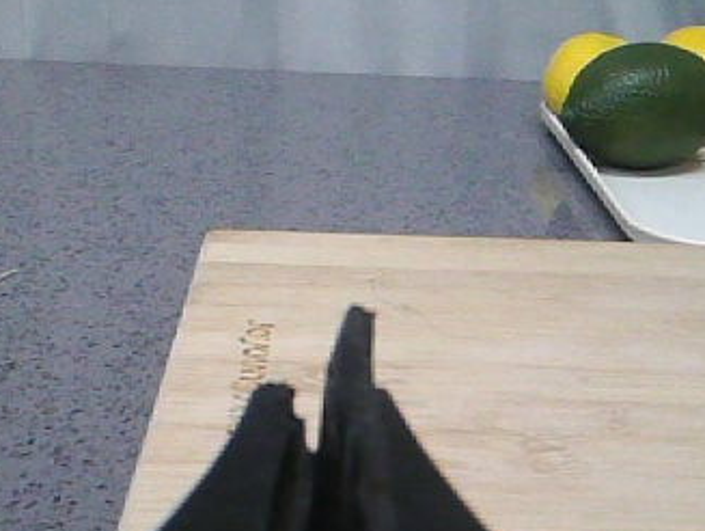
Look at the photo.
Tell me how far into the scene the spot at (703, 268) sits, measured from the camera. In mm, please. 413 millimeters
how far away is the spot at (602, 504) from the spot at (229, 478)
In mm, please. 189 millimeters
I'd like to know the distance between the spot at (555, 352) and the spot at (703, 268). In mm, please. 104 millimeters
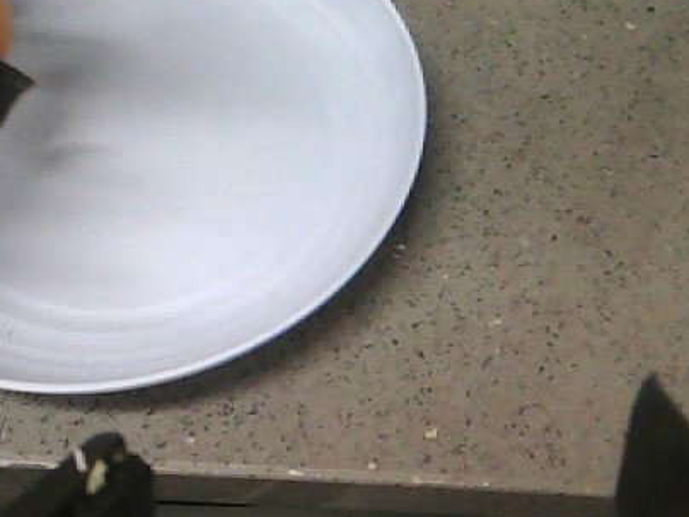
Tell me how far into the scene the spot at (606, 174) sits, measured from the camera. In mm, please. 330 millimeters
how far away is the spot at (297, 444) from the spot at (606, 174)
In mm, please. 160 millimeters
I'd like to know the distance between the spot at (186, 190) and the spot at (231, 87). In mm, please. 52 millimeters
